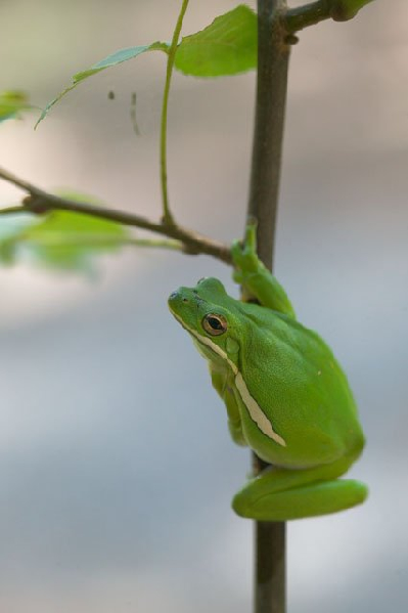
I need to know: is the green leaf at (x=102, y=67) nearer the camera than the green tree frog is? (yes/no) yes
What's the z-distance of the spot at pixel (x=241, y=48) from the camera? 7.9 inches
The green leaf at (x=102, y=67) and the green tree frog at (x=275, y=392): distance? 2.7 inches
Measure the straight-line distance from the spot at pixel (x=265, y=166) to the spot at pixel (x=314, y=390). 1.6 inches
